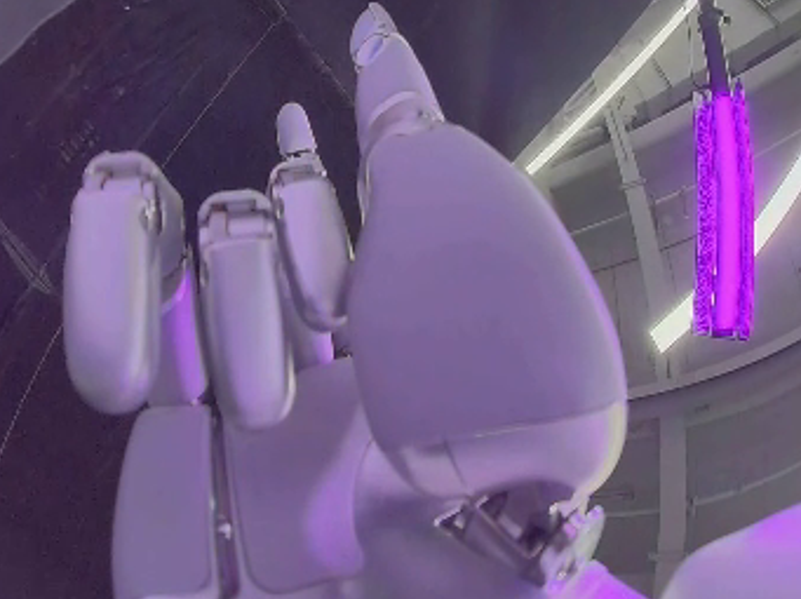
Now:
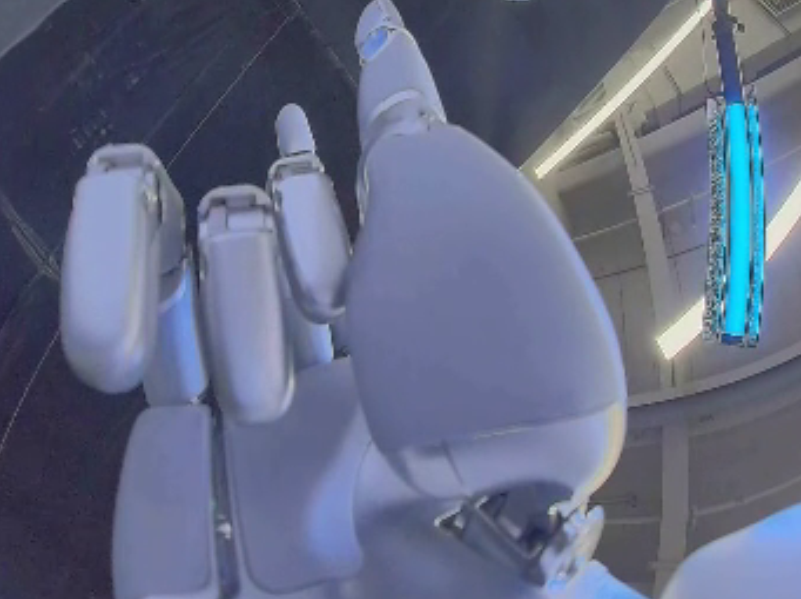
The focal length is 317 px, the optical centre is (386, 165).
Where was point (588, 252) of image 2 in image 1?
[583, 247]
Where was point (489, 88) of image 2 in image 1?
[477, 87]
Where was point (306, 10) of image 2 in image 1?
[292, 15]
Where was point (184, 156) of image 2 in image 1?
[174, 162]
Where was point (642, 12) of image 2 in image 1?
[629, 7]
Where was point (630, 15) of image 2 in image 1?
[617, 10]
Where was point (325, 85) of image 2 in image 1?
[314, 89]
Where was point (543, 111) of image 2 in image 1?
[532, 108]
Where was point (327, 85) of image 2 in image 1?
[316, 89]
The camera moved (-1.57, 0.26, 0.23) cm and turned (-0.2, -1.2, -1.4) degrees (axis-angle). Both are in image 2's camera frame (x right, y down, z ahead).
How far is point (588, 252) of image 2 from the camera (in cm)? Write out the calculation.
Match in image 1: (583, 247)
Lens distortion: too large to triangulate
Estimated depth ~ 247.2 cm
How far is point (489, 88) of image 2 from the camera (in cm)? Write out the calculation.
Match in image 1: (477, 87)
Lens distortion: too large to triangulate
Estimated depth ~ 123.0 cm
